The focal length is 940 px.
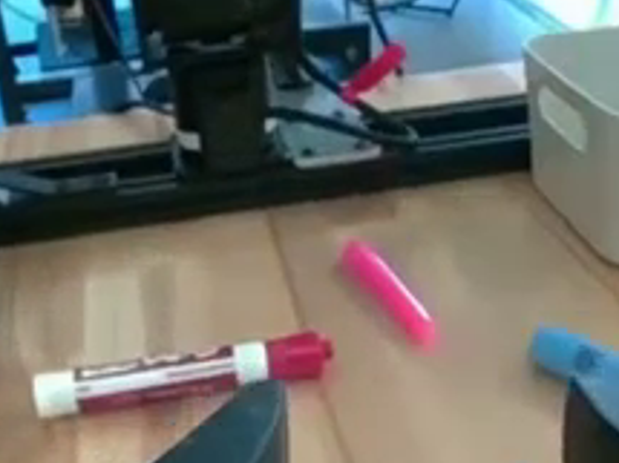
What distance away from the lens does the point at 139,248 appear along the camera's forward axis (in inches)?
19.96

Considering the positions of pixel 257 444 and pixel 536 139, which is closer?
pixel 257 444

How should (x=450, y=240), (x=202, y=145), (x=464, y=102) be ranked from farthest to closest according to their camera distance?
(x=464, y=102) > (x=202, y=145) > (x=450, y=240)

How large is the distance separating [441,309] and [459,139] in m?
0.15

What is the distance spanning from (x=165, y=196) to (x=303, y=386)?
177 millimetres

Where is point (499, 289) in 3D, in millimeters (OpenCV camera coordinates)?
(91, 28, 445)

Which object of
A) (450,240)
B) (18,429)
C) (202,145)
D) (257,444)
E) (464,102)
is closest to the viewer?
(257,444)

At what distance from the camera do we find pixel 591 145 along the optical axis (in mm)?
441

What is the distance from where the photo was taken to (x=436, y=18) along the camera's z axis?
3.59m

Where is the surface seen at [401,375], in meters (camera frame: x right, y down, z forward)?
(0.039, 0.060, 0.390)

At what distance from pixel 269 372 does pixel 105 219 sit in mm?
178

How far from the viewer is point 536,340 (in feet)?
1.24

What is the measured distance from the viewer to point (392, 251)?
48.4 cm

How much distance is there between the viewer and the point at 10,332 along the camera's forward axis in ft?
1.46

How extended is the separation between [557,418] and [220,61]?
266mm

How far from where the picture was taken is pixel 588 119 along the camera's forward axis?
1.428 feet

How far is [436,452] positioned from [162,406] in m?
0.11

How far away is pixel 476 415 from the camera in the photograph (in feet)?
1.19

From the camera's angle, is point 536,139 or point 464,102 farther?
point 464,102

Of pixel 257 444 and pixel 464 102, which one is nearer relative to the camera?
pixel 257 444

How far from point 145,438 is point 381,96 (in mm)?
336

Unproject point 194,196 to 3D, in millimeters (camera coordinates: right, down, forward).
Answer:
(-63, -19, 528)

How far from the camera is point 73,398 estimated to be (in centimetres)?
37.5
